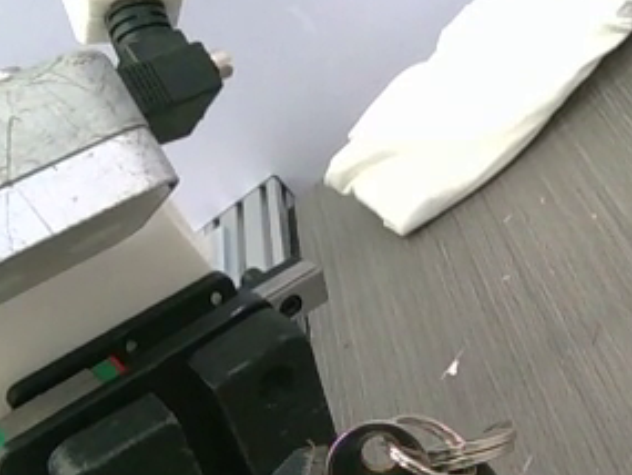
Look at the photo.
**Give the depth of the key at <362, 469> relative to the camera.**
Around 0.122 meters.

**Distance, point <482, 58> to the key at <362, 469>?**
They're about 0.568 meters apart.

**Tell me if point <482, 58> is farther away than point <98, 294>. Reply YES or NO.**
YES.

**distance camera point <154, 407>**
About 0.157 meters from the camera.

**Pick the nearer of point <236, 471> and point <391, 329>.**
It's point <236, 471>.

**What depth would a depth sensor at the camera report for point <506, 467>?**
Close to 0.436 meters.

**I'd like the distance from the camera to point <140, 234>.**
0.171 meters, roughly.

